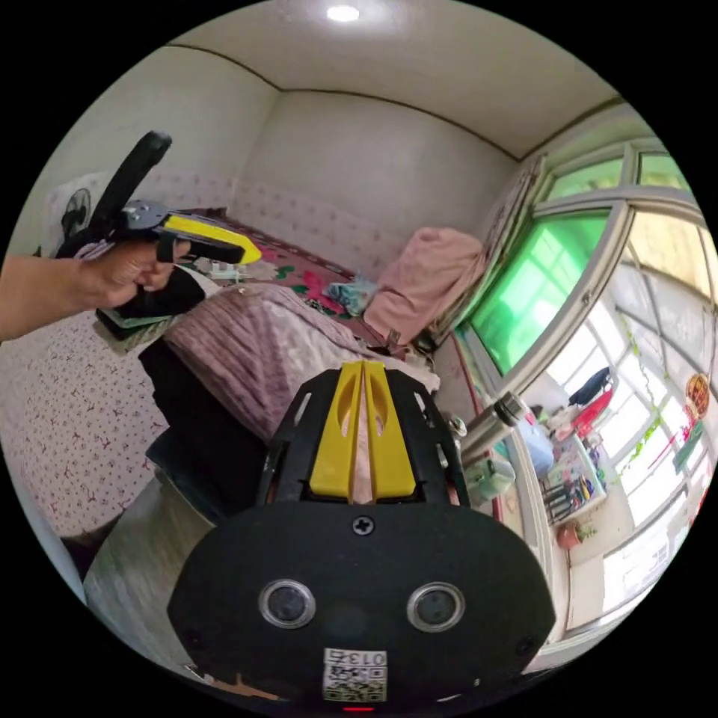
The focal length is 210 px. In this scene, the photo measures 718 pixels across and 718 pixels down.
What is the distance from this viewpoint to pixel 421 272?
1.085 m

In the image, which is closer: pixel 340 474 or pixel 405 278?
pixel 340 474

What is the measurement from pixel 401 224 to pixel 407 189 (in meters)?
0.304

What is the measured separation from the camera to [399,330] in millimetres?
1234

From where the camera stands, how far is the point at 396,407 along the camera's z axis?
0.087 metres

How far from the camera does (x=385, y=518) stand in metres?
0.045

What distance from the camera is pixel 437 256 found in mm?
1020

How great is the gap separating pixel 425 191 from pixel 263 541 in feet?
6.338

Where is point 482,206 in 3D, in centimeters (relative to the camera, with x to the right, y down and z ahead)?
(95.1, -124.5, 119.8)

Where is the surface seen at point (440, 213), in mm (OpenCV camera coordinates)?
(626, -1184, 1322)

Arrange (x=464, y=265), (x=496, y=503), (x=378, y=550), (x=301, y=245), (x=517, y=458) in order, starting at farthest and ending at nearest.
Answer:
(x=301, y=245), (x=464, y=265), (x=517, y=458), (x=496, y=503), (x=378, y=550)

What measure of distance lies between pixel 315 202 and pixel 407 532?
81.49 inches

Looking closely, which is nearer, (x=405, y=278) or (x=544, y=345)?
(x=544, y=345)

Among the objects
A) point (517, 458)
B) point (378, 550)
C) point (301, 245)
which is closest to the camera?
point (378, 550)

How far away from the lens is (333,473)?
6.3 centimetres

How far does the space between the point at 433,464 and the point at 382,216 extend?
6.059 feet

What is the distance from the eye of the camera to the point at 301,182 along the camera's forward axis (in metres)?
1.395

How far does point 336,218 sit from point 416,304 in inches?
42.85

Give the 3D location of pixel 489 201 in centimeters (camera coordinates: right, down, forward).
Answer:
(101.2, -128.3, 116.0)

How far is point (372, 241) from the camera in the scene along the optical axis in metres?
1.552

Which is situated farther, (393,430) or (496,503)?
(496,503)

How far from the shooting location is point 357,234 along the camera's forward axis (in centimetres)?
154.6

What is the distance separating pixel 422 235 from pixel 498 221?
0.521 metres
